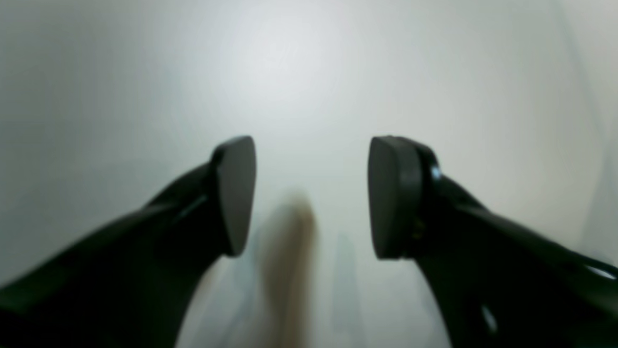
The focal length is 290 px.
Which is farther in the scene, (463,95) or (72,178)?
(463,95)

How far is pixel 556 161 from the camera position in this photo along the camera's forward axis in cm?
22.4

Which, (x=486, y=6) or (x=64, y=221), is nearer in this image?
(x=64, y=221)

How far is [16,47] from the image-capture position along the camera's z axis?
0.412 feet

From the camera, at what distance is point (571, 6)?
0.780ft

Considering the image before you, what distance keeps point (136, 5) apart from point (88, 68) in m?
0.038

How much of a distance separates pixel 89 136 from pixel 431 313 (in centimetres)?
21.6

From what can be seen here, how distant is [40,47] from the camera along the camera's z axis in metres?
0.128

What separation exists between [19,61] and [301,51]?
0.430ft

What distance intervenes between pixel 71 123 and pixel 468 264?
168 millimetres

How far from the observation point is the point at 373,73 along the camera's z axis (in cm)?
17.8

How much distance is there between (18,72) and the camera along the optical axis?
0.413 feet

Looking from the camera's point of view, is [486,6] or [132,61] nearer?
[132,61]

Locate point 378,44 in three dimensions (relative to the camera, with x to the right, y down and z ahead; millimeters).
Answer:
(44, -83, 180)

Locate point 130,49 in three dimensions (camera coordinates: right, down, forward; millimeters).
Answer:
(-86, -60, 139)

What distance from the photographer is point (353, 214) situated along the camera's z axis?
0.170 m

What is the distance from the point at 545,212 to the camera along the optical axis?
0.217m

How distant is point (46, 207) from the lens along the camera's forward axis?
0.130 m

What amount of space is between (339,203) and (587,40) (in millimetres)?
277

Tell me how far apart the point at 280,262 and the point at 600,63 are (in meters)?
0.329

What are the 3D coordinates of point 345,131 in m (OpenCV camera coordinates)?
(0.022, -0.026, 0.171)
